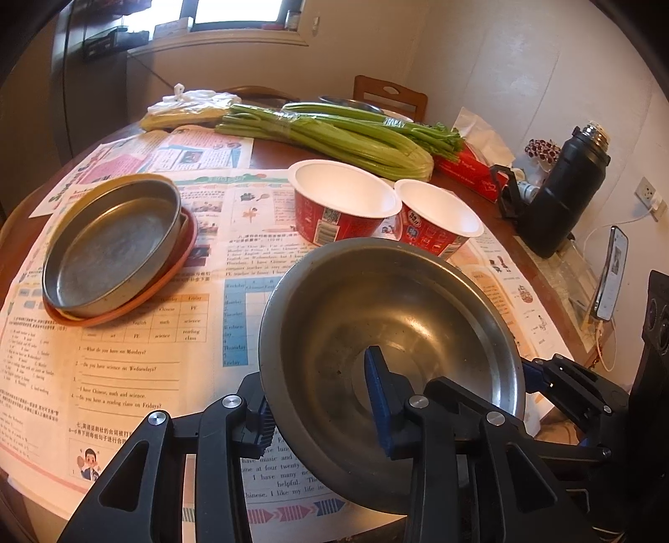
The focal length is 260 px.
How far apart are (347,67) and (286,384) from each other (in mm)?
1512

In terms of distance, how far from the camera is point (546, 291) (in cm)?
30.4

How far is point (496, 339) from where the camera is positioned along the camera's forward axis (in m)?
0.13

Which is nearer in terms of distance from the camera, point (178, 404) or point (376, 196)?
point (178, 404)

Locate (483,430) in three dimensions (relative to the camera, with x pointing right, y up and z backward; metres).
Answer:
(0.049, -0.046, -0.063)

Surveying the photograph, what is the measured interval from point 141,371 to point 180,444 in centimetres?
10.1

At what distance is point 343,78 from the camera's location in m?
1.05

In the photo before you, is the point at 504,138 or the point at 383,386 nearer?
the point at 383,386

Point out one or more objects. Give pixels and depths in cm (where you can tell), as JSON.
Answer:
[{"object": "plastic bag", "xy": [192, 105], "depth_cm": 38.0}, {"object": "steel bowl", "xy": [389, 334], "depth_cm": 16.0}, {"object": "phone", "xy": [611, 276]}, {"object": "red tissue box", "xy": [473, 167], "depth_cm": 43.3}, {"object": "black flask", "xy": [560, 196]}, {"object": "steel plate", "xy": [113, 247], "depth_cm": 15.5}]

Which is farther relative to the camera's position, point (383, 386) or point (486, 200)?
point (486, 200)

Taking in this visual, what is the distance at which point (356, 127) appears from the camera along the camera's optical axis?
1.197 feet

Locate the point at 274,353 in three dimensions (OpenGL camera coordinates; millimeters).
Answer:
(-20, -25, -92)

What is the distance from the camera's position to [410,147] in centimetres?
34.8

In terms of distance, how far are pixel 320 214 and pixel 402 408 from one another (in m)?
0.16

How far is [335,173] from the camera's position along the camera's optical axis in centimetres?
25.5

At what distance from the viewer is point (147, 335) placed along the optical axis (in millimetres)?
147

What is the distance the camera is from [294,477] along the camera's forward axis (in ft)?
0.38

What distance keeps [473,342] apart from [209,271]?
20.3cm
